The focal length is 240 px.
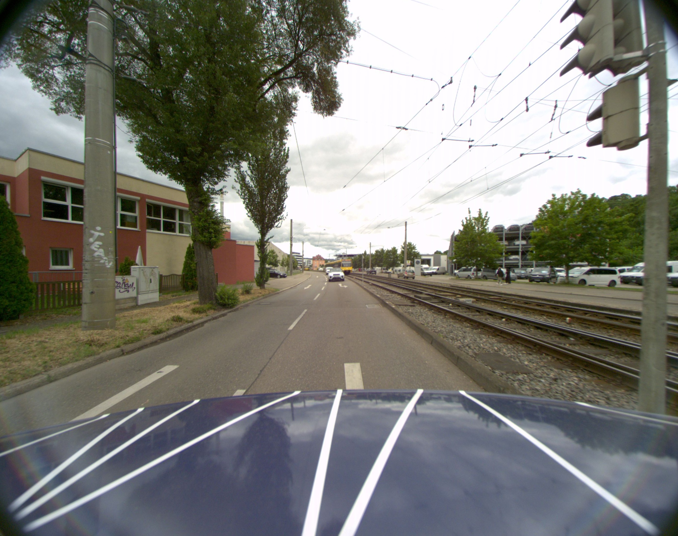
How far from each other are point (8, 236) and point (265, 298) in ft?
29.7

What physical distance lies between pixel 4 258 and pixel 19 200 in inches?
380

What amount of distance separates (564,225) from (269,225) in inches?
934

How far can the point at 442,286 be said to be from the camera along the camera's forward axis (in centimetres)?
1994

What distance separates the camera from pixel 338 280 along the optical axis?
31.0m

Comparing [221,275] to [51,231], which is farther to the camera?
[221,275]

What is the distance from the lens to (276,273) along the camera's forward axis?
127 ft

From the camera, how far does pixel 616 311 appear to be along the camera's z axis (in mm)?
8170

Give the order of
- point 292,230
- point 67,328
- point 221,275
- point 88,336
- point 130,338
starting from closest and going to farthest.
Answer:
point 88,336
point 130,338
point 67,328
point 221,275
point 292,230

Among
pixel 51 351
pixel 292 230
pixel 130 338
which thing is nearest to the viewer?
pixel 51 351

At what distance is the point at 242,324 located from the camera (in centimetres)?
756

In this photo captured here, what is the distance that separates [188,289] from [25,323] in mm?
7281

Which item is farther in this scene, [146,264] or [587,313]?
[146,264]

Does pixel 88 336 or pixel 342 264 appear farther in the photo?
pixel 342 264

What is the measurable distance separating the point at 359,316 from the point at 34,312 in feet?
32.4

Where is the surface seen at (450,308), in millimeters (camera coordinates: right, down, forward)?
(4636, 1590, 9980)

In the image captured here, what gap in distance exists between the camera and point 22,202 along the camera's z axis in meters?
11.6

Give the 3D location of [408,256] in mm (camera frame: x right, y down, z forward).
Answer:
(15773, -3203, 54780)

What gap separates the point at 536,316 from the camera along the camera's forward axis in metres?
8.09

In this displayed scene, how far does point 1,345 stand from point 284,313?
6498 mm

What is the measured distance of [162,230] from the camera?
16.0m

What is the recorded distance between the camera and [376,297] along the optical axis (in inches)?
475

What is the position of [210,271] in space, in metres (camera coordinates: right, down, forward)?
(-4.82, 0.03, 8.85)
